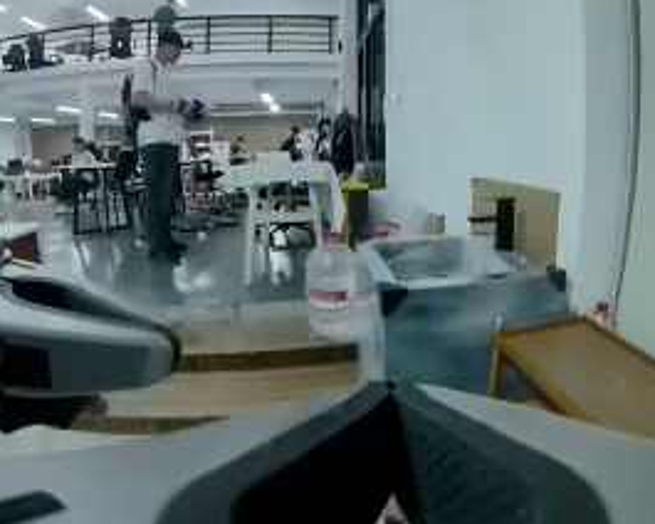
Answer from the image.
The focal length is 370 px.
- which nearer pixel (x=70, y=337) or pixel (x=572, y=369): pixel (x=70, y=337)
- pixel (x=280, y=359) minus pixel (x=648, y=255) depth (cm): 108.1
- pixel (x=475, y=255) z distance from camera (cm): 121.3
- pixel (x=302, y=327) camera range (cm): 202.6
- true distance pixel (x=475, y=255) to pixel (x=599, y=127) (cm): 58.5
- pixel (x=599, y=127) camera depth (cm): 77.1
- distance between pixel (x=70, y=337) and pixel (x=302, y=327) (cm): 190.2
